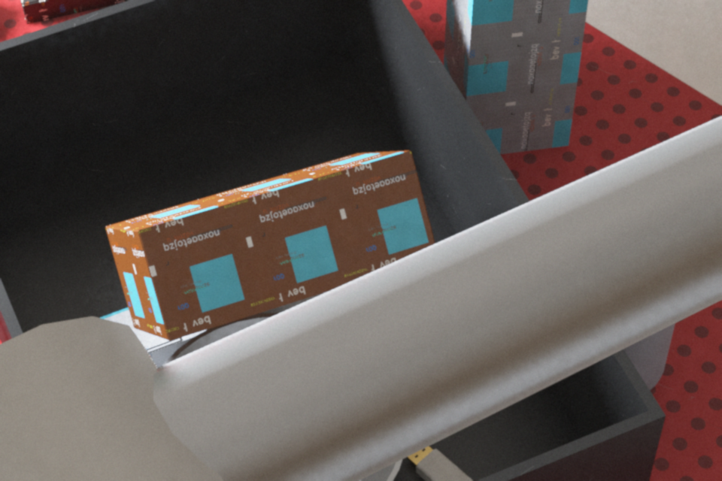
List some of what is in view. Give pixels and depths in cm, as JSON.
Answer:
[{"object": "box", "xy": [269, 243], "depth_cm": 101.4}]

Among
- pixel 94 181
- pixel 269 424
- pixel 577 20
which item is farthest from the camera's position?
pixel 94 181

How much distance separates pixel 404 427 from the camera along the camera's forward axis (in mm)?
587

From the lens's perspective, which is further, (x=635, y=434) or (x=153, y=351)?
(x=153, y=351)

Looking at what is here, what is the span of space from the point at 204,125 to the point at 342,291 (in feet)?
2.173

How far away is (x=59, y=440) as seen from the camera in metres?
0.539

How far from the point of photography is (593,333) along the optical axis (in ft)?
2.025

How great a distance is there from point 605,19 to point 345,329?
202.3 centimetres

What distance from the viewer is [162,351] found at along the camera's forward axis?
1.089 m

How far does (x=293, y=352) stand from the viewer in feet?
1.892

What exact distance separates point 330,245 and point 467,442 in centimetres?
16.3

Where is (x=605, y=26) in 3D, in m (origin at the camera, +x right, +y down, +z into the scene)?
(0.336, -0.294, 2.543)

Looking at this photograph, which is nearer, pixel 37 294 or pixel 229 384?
pixel 229 384

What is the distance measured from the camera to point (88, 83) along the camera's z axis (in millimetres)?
1190

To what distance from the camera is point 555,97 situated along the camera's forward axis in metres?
1.200

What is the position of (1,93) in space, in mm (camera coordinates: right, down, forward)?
(-225, -92, 1163)

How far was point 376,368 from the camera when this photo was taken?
0.580 m

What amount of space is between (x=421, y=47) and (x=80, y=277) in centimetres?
26.1
